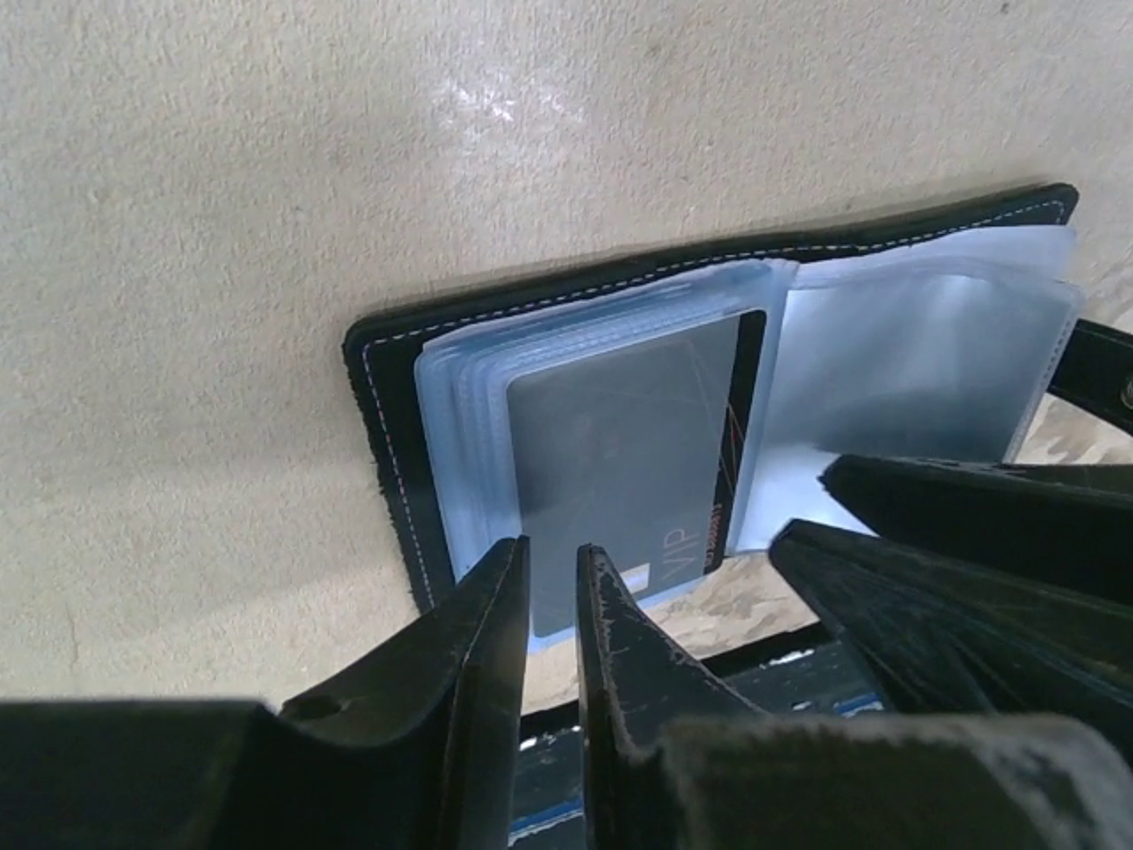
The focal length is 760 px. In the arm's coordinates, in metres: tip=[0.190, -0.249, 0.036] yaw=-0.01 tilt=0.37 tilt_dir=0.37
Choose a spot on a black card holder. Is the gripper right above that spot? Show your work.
Black card holder: pixel (1119, 376)
Going straight down, the gripper lands at: (530, 506)
Gap right in the picture ≈ 0.138 m
Gap up in the picture ≈ 0.012 m
Picture right, in the arm's axes = (cos(yaw), sin(yaw)) = (cos(-0.01), sin(-0.01)) = (1.000, -0.010)
Picture up, in the arm's axes = (-sin(yaw), cos(yaw)) = (0.010, 1.000)
Move = gap right · picture right + gap up · picture up = 0.138 · (1.000, -0.010) + 0.012 · (0.010, 1.000) = (0.138, 0.011) m
New position = tip + move = (0.190, -0.249) + (0.138, 0.011) = (0.328, -0.238) m
Distance to move = √(0.138² + 0.011²) = 0.138 m
Lined up (within 0.02 m)? 0.138 ≥ 0.02, so no
